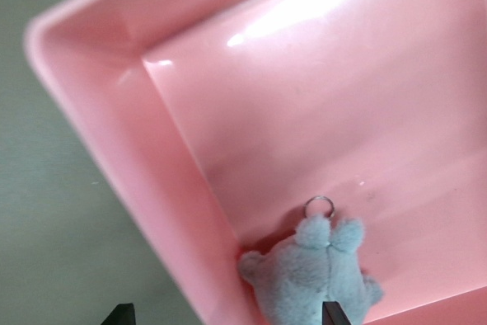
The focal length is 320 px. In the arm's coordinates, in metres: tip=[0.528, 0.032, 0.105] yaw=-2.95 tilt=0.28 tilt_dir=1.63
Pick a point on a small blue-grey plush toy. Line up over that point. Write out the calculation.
Small blue-grey plush toy: pixel (309, 269)
Spot straight below the gripper: (240, 212)
Offset right in the picture ≈ 0.050 m
Offset up in the picture ≈ -0.016 m
Picture right, in the arm's axes = (cos(yaw), sin(yaw)) = (cos(-2.95), sin(-2.95)) = (-0.982, -0.190)
Picture up, in the arm's axes = (-sin(yaw), cos(yaw)) = (0.190, -0.982)
Move = offset right · picture right + offset up · picture up = 0.050 · (-0.982, -0.190) + (-0.016) · (0.190, -0.982) = (-0.052, 0.006) m
New position = tip + move = (0.528, 0.032) + (-0.052, 0.006) = (0.476, 0.038) m
Distance to move = √((-0.052)² + 0.006²) = 0.052 m
Lined up to begin with (within 0.02 m)? 0.052 ≥ 0.02, so no
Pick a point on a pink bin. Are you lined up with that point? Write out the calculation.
Pink bin: pixel (223, 108)
Spot straight below the gripper: (240, 212)
Offset right in the picture ≈ -0.010 m
Offset up in the picture ≈ 0.084 m
Picture right, in the arm's axes = (cos(yaw), sin(yaw)) = (cos(-2.95), sin(-2.95)) = (-0.982, -0.190)
Picture up, in the arm's axes = (-sin(yaw), cos(yaw)) = (0.190, -0.982)
Move = offset right · picture right + offset up · picture up = -0.010 · (-0.982, -0.190) + 0.084 · (0.190, -0.982) = (0.026, -0.081) m
New position = tip + move = (0.528, 0.032) + (0.026, -0.081) = (0.554, -0.049) m
Distance to move = √(0.026² + (-0.081)²) = 0.085 m
Lined up (within 0.02 m)? 0.085 ≥ 0.02, so no
